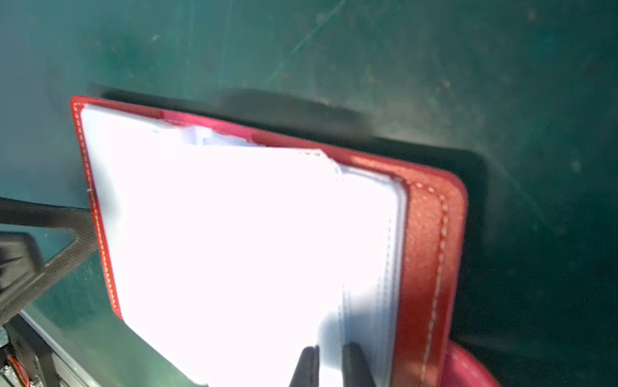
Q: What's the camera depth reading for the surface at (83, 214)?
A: ~17.5 centimeters
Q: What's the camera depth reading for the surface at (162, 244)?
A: ~13.0 centimeters
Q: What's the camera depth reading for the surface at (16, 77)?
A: ~18.9 centimeters
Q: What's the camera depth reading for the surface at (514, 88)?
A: ~6.2 centimeters
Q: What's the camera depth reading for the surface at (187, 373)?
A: ~14.6 centimeters
